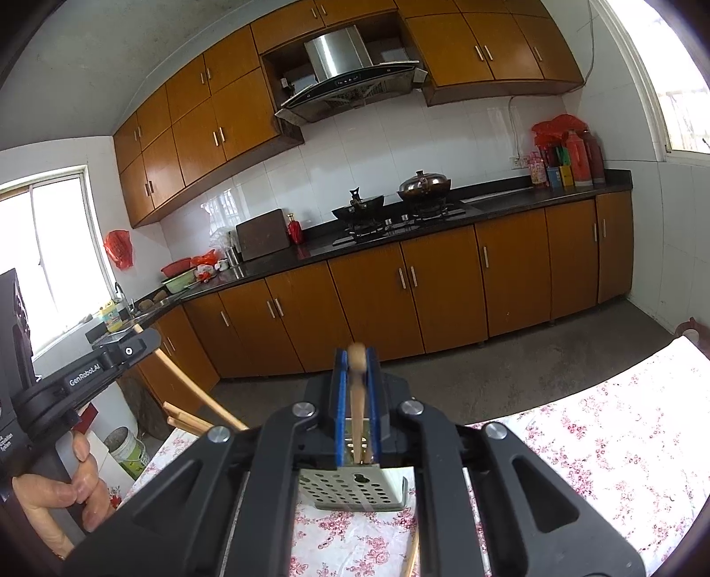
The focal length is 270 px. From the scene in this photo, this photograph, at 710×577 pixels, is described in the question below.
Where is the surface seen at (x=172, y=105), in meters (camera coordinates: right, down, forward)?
(-1.309, -1.332, 1.300)

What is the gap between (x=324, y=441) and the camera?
2.73 inches

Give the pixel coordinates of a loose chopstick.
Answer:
(413, 555)

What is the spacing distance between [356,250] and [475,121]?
1.232m

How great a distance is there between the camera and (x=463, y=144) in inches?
59.30

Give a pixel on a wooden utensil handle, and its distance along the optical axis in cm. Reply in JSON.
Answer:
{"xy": [358, 409], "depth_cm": 11.1}

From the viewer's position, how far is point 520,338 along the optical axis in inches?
53.05

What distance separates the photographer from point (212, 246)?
1979mm

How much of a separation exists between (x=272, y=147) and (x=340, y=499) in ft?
5.788

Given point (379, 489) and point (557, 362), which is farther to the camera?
point (557, 362)

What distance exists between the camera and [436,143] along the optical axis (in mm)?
1540

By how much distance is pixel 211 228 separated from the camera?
202.3 centimetres

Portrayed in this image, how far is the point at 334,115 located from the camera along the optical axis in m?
1.572

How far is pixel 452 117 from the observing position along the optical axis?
1453 millimetres

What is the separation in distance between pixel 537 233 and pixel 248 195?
191.5 centimetres

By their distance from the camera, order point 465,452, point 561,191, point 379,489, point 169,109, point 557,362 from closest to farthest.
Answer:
point 465,452
point 379,489
point 557,362
point 561,191
point 169,109

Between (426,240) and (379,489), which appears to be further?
(426,240)

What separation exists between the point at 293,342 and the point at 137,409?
3.776 feet

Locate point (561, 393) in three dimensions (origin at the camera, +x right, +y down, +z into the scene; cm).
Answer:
(93.1, 46.4, 89.5)
